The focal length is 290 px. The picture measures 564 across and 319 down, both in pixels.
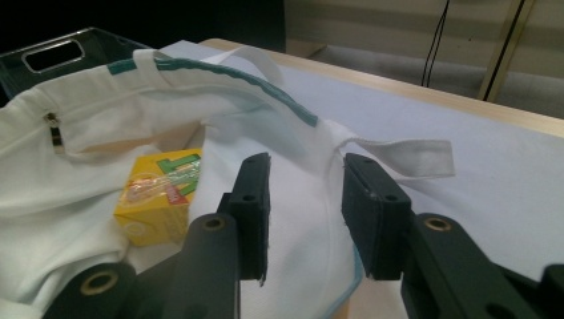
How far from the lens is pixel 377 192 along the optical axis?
77 millimetres

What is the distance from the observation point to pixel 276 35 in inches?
51.92

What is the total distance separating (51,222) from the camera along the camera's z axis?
0.229 m

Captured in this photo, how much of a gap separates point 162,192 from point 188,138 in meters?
0.113

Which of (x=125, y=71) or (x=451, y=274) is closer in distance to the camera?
(x=451, y=274)

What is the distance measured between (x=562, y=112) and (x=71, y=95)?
1.791 meters

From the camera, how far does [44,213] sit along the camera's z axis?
0.764ft

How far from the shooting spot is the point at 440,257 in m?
0.058

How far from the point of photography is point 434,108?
32.1cm

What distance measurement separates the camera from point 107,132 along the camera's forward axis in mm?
282

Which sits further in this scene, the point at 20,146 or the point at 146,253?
the point at 20,146

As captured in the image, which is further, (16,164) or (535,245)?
(16,164)

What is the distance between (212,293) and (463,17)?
1.386m

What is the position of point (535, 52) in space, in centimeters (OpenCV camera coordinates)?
(96.4, -40.5, 109.0)

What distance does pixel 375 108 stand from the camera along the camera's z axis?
0.336 meters

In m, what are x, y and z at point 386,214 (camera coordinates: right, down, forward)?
(0.026, 0.014, 0.073)

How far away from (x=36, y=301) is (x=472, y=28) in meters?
1.415

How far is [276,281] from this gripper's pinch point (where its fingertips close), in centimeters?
5.5

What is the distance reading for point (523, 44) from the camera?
1093 millimetres

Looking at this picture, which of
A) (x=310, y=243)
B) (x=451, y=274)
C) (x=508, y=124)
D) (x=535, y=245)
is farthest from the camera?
(x=508, y=124)

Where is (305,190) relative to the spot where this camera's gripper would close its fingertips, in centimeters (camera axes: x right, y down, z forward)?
(0.5, 1.2, 5.5)

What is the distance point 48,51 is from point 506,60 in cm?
146.2

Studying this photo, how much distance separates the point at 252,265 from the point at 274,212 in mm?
79

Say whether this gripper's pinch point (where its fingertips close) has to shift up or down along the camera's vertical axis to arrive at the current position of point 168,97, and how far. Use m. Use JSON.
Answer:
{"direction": "up", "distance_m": 0.062}

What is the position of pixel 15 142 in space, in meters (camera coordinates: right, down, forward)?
(-0.228, -0.014, 0.246)

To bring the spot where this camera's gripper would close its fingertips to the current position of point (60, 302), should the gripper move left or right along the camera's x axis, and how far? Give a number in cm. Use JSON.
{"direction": "left", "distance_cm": 4.9}

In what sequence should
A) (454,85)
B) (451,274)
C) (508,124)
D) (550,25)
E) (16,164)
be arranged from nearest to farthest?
(451,274), (16,164), (508,124), (550,25), (454,85)
